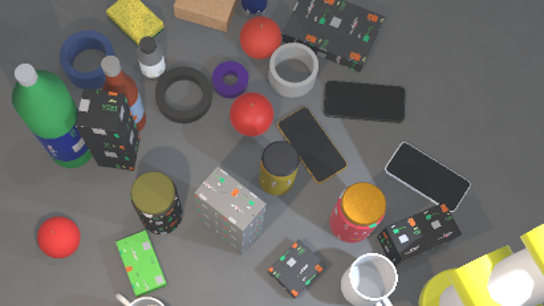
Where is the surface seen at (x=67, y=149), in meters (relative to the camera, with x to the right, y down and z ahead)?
(-0.365, -0.007, 1.185)

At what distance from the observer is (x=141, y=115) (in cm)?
126.7

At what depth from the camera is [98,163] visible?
126.4 centimetres

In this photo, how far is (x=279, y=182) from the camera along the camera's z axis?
119.6cm

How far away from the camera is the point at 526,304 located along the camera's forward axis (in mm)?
967

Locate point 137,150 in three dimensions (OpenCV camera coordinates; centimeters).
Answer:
(-25.9, -0.5, 128.7)

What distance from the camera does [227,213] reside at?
41.87 inches

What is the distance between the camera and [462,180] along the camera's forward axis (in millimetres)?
1302

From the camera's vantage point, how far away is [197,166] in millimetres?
1290

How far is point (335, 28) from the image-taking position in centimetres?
137.4
